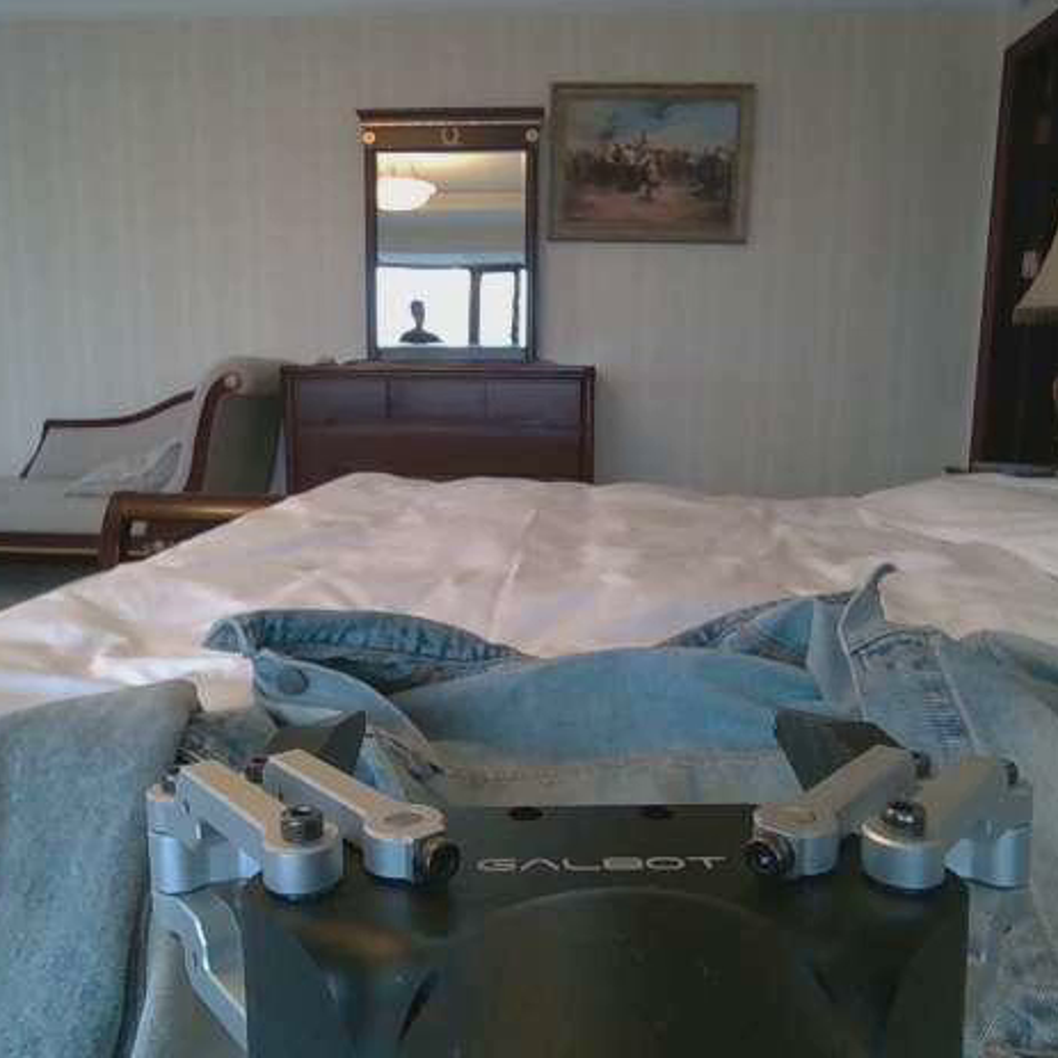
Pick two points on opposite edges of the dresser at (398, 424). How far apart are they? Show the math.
True size ≈ 113.7 cm
Edges: (286, 429), (592, 417)
Size in pixels = √((592 - 286)² + (429 - 417)²) = 306 px
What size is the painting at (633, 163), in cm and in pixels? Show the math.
True size ≈ 78.3 cm
Edges: (551, 163), (748, 163)
Size in pixels = 748 - 551 = 197 px
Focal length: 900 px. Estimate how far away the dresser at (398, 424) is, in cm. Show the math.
Distance from the camera = focal length × true size / size in pixels = 900 × 113.7 / 306 = 334.4 cm
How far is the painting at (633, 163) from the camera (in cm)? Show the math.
Distance from the camera = focal length × true size / size in pixels = 900 × 78.3 / 197 = 357.7 cm
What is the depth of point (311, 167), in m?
3.678
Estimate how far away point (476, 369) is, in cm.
329.6
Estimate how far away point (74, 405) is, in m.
3.879
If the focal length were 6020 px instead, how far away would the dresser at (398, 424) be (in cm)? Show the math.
Distance from the camera = focal length × true size / size in pixels = 6020 × 113.7 / 306 = 2236.8 cm
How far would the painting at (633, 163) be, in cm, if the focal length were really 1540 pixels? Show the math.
Distance from the camera = focal length × true size / size in pixels = 1540 × 78.3 / 197 = 612.1 cm
